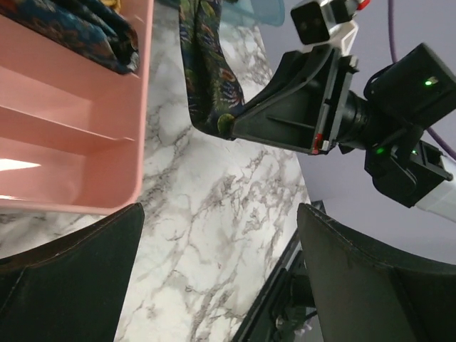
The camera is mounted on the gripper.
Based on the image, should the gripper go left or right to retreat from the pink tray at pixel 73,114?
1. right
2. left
1.
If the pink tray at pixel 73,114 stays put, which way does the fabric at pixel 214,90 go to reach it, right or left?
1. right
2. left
2.
